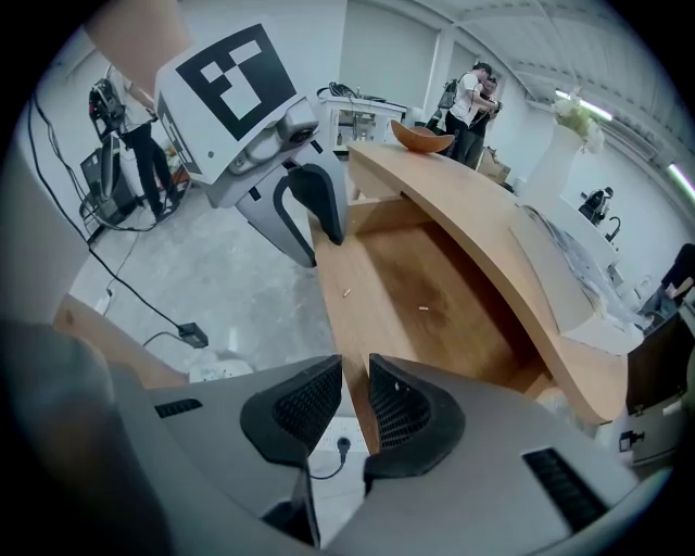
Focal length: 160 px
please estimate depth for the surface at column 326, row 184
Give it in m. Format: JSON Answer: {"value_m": 0.144}
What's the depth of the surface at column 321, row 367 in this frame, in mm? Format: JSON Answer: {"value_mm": 89}
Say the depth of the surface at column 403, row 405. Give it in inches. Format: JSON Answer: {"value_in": 2.6}
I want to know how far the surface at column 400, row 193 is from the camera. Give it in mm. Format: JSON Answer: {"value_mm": 270}
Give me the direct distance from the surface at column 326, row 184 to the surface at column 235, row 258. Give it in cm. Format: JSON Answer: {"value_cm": 77.9}
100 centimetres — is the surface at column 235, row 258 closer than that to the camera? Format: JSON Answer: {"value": true}
